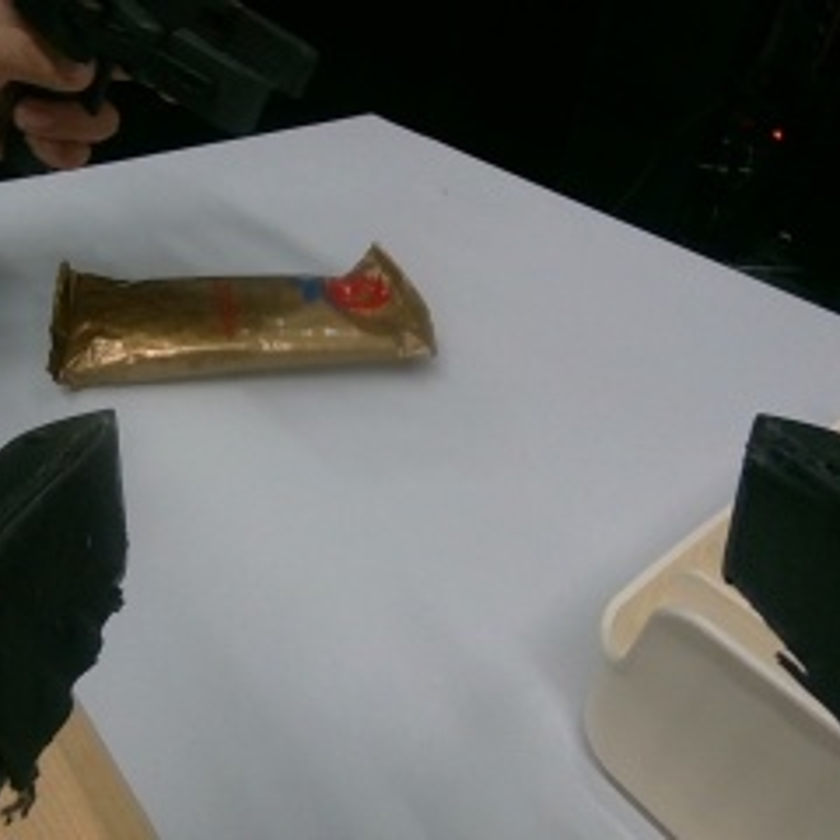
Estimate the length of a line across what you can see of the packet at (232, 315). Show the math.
True span ≈ 19.5 cm
Opposite edges: (51, 326), (425, 305)
Span in pixels = sqrt((425 - 51)^2 + (326 - 305)^2) = 375 px
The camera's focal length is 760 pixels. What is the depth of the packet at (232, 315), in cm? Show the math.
Distance = focal length * true span / span in pixels = 760 * 19.5 / 375 = 39.5 cm
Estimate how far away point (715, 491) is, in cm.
34.6
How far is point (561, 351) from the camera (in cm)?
43.4
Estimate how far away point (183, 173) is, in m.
0.604
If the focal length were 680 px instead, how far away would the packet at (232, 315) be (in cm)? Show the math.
Distance = focal length * true span / span in pixels = 680 * 19.5 / 375 = 35.4 cm
